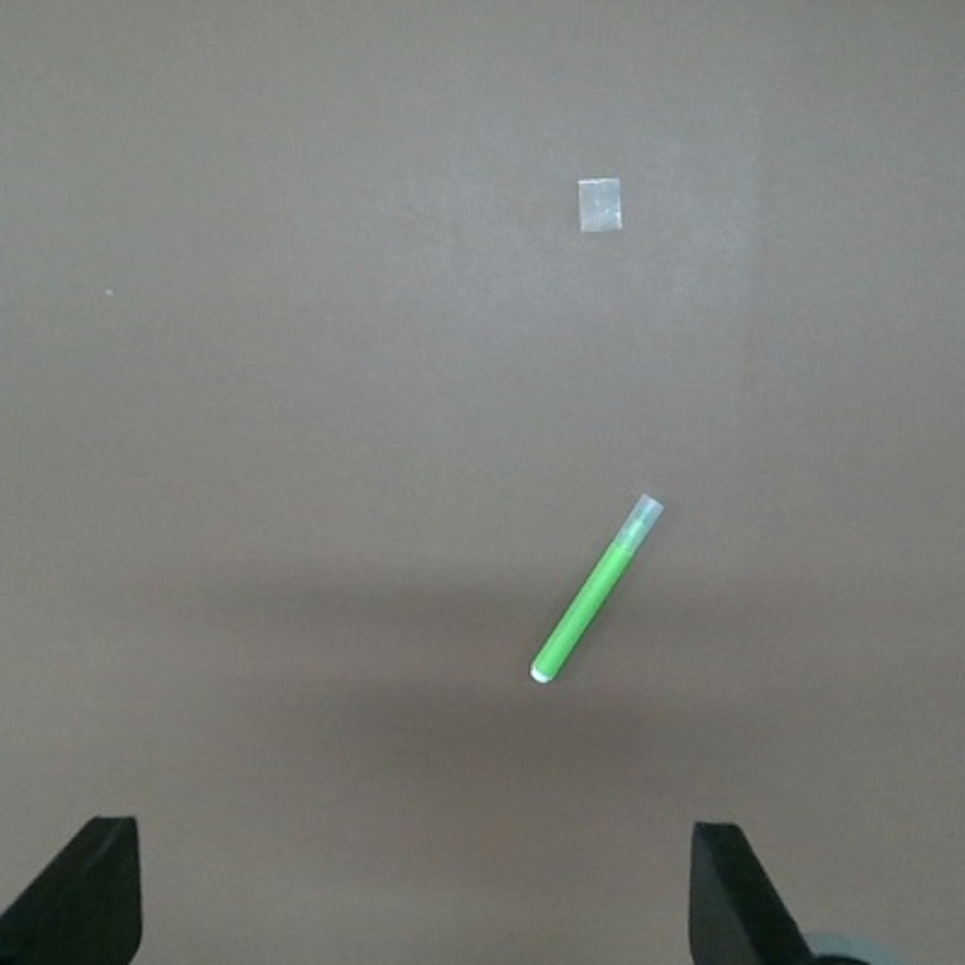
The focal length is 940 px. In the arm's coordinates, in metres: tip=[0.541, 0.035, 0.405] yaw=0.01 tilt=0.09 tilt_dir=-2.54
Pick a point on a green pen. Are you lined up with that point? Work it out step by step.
Green pen: at (570, 630)
Going straight down, the gripper lands at: (513, 498)
Error right in the picture ~ 0.033 m
Error up in the picture ~ -0.079 m
Picture right, in the arm's axes = (cos(yaw), sin(yaw)) = (cos(0.01), sin(0.01)) = (1.000, 0.010)
Picture up, in the arm's axes = (-sin(yaw), cos(yaw)) = (-0.010, 1.000)
Move = error right * picture right + error up * picture up = 0.033 * (1.000, 0.010) + (-0.079) * (-0.010, 1.000) = (0.034, -0.079) m
Target = tip + move = (0.541, 0.035) + (0.034, -0.079) = (0.575, -0.044) m
Distance to move = sqrt(0.034**2 + (-0.079)**2) = 0.086 m
Lined up (within 0.02 m)? 0.086 >= 0.02, so no
